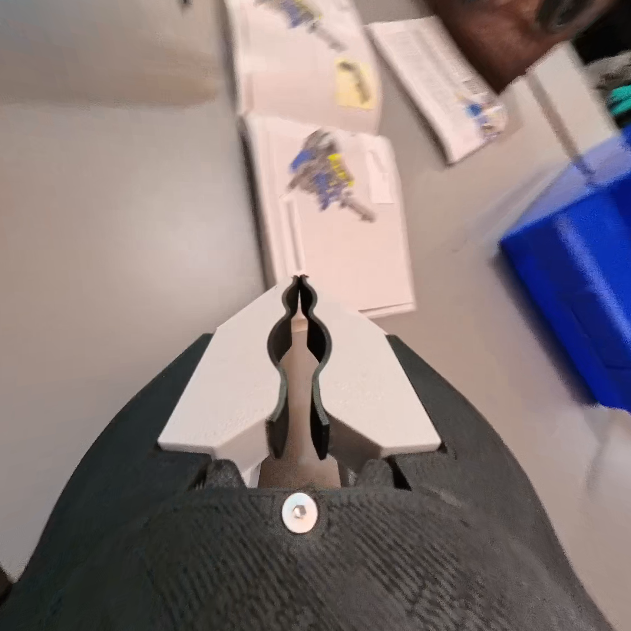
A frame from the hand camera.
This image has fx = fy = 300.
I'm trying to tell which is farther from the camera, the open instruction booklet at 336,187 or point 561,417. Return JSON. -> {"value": "point 561,417"}
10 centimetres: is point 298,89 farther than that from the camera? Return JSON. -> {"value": true}
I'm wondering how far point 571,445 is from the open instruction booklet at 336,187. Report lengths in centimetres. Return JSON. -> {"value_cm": 28.6}
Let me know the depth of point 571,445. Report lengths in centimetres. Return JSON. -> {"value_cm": 26.7}
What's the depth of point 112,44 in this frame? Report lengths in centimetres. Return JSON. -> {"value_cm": 14.6}
